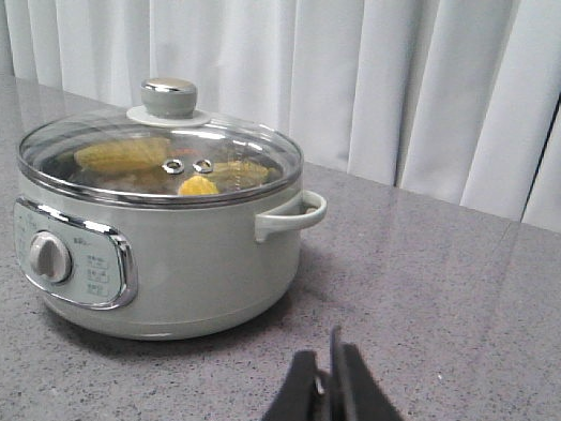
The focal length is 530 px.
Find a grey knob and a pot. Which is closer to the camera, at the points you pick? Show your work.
Grey knob: pixel (167, 96), depth ≈ 44.1 cm
Pot: pixel (163, 211), depth ≈ 37.2 cm
Compare the depths: 37.2 < 44.1
Closer to the camera: pot
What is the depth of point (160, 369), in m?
0.419
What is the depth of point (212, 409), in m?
0.388
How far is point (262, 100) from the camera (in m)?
0.915
